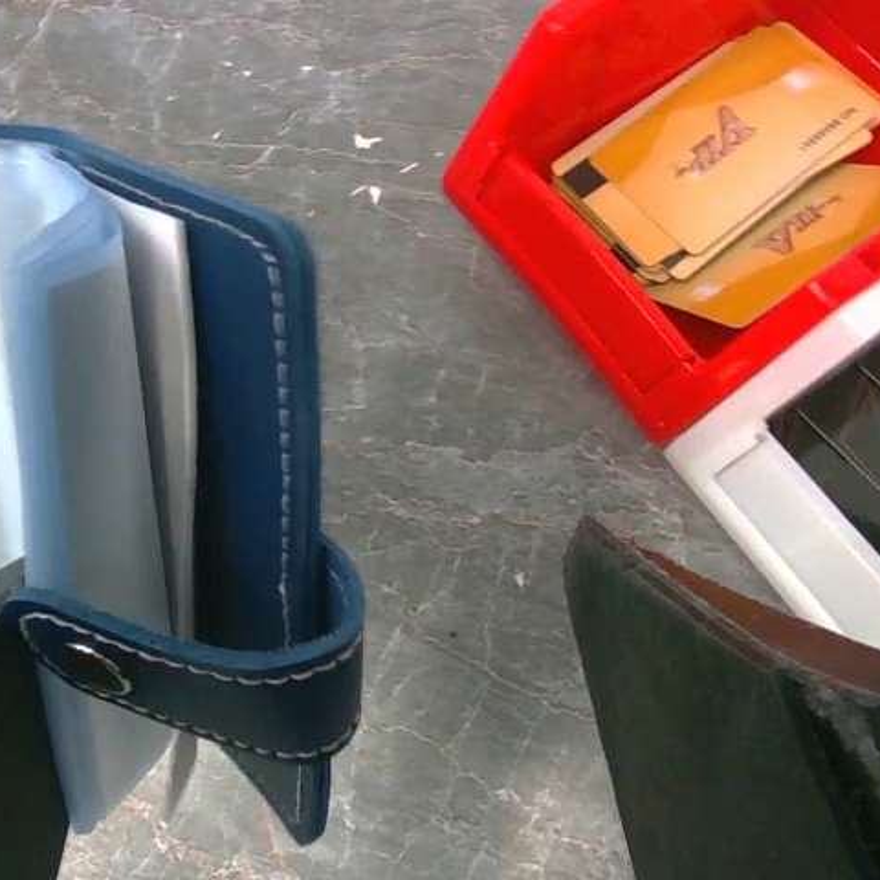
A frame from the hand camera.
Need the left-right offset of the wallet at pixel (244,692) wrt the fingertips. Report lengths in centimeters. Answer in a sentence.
The side offset from the fingertips to the wallet at pixel (244,692) works out to 1.1 centimeters left.
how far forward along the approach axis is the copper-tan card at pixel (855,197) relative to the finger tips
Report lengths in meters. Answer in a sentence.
To be level with the copper-tan card at pixel (855,197), the gripper must still advance 0.145 meters.
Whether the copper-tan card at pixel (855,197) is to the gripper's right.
yes
